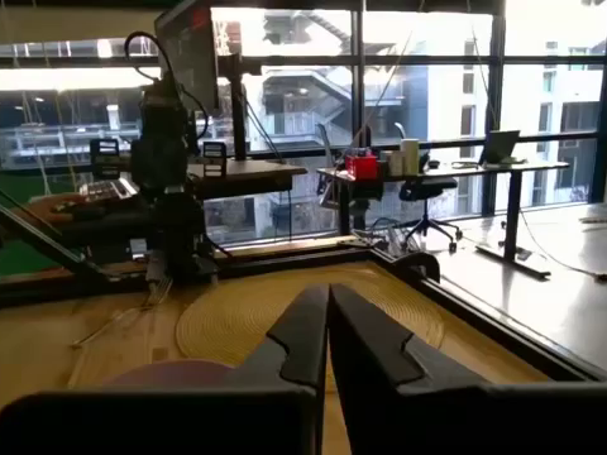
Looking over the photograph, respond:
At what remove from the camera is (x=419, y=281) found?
26.52 inches

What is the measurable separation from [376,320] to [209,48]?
112.8 centimetres

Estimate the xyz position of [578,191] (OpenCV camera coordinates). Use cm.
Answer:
(301.1, -39.3, 456.3)

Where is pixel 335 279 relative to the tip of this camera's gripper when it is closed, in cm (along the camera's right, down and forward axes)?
(4.8, 7.2, 60.9)

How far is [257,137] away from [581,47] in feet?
11.149

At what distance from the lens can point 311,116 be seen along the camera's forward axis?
138.11 inches

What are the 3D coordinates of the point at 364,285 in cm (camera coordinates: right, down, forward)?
(10.2, 9.7, 69.4)

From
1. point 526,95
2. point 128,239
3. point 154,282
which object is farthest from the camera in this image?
point 526,95

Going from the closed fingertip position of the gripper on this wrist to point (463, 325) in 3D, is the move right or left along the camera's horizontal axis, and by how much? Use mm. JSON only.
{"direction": "right", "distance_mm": 201}

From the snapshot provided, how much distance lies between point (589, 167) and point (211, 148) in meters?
5.146

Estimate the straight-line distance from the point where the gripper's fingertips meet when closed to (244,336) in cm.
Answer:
44.4

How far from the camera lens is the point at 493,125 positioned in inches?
159.38

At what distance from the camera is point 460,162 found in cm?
286.7

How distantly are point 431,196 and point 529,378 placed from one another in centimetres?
289.6

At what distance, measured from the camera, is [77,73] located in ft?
10.046

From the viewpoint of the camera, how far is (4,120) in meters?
3.002

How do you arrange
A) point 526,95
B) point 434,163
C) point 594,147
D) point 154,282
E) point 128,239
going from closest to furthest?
point 154,282 → point 128,239 → point 434,163 → point 526,95 → point 594,147

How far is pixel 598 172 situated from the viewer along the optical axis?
458.3 centimetres

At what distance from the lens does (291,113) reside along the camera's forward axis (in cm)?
346.2

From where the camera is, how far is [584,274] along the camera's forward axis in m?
2.840

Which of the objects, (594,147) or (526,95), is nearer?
(526,95)

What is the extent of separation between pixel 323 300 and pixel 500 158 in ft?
10.510

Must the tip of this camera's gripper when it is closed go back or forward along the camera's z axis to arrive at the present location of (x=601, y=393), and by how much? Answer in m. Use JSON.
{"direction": "back", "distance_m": 0.072}

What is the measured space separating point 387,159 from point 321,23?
1574 millimetres

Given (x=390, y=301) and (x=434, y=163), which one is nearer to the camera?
(x=390, y=301)

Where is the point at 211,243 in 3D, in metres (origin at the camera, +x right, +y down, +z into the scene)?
(-0.183, 0.032, 0.817)

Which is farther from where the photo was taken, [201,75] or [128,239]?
[201,75]
